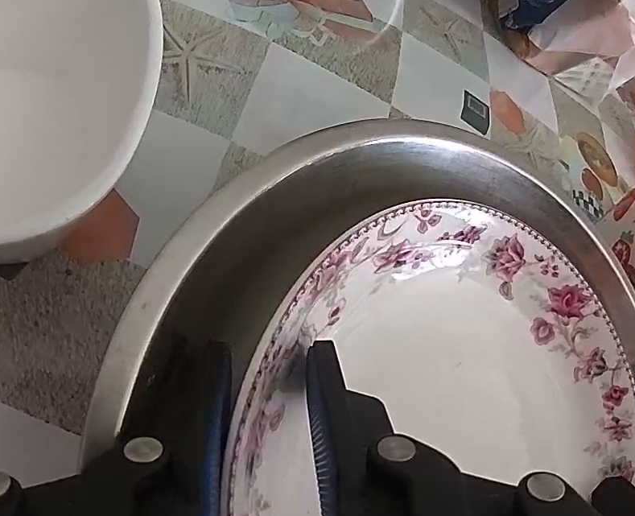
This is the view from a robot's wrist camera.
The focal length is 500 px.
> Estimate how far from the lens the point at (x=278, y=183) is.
12.7 cm.
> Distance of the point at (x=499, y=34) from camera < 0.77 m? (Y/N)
Y.
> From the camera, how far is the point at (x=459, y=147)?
16.4 cm.
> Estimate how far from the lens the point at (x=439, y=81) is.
26.4 cm.
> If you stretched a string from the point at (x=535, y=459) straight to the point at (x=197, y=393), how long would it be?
14.2 cm.
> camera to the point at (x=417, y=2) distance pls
29.0 cm.
